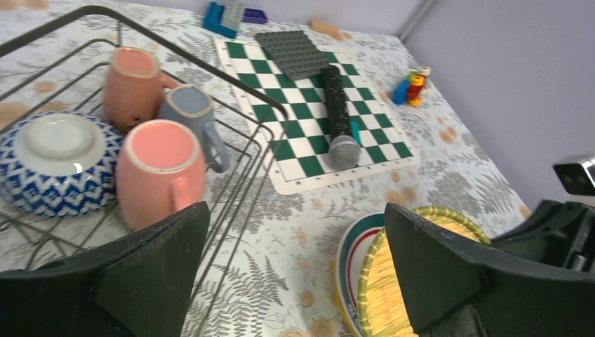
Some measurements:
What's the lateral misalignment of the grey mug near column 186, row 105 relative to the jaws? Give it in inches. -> Left by 4.4 in.
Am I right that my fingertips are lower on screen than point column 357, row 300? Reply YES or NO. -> NO.
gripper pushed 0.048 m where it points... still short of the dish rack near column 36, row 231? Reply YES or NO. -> YES.
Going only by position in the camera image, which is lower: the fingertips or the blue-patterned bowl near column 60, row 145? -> The fingertips.
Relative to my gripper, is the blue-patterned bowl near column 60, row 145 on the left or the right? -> Left.
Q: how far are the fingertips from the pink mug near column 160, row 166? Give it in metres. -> 0.145 m.
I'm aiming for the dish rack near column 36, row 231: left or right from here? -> Left.
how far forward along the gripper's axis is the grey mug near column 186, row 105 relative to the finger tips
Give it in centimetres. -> 16.5 cm.
